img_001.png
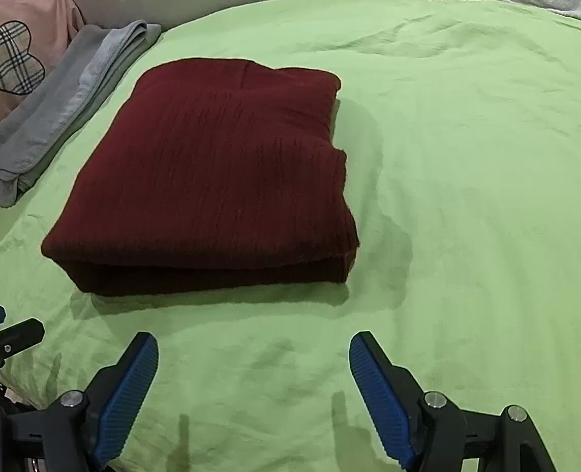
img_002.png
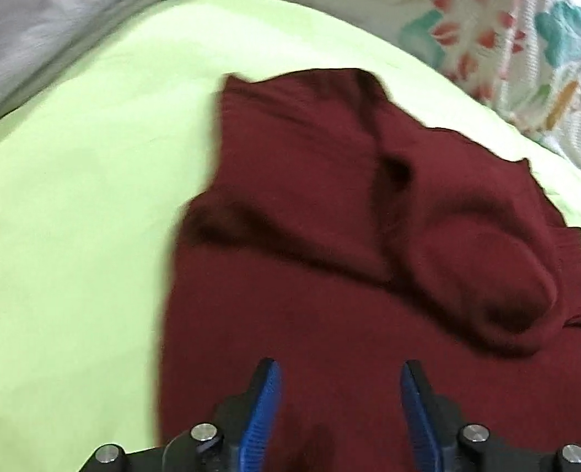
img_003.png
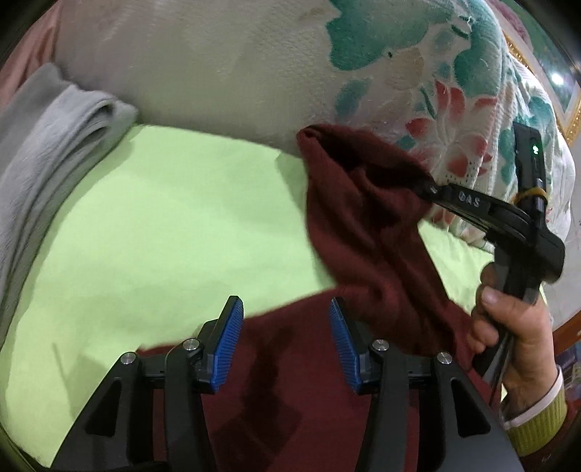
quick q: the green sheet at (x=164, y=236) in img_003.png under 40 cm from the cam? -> Yep
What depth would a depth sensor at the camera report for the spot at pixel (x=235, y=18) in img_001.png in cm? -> Estimated at 47.6 cm.
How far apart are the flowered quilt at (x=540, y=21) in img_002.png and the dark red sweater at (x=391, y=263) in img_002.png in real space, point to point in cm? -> My estimate is 51.1 cm.
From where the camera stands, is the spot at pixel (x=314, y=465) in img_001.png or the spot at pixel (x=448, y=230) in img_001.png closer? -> The spot at pixel (x=314, y=465) in img_001.png is nearer the lens.
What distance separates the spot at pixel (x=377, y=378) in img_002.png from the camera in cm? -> 16.5 cm.
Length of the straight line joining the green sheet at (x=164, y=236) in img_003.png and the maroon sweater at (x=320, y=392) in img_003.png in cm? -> roughly 17.7 cm
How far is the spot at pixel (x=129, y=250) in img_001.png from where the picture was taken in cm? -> About 17.0 cm from the camera.
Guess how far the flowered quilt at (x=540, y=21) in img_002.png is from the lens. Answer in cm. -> Looks like 35.1 cm.
